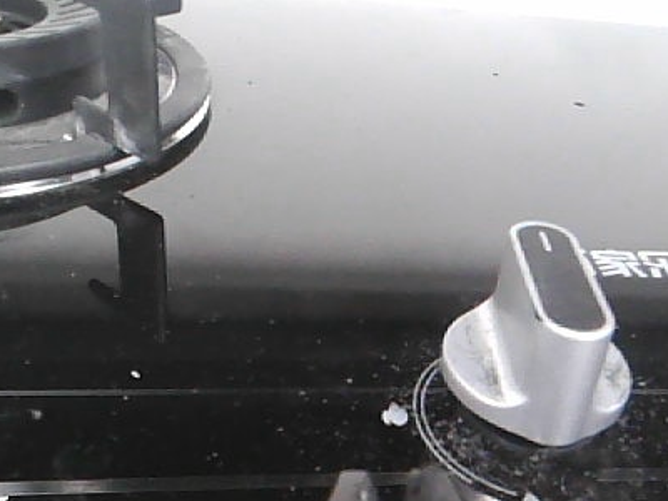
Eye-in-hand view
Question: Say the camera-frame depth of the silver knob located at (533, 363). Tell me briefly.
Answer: About 162 millimeters.

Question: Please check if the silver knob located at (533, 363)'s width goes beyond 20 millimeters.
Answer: Yes.

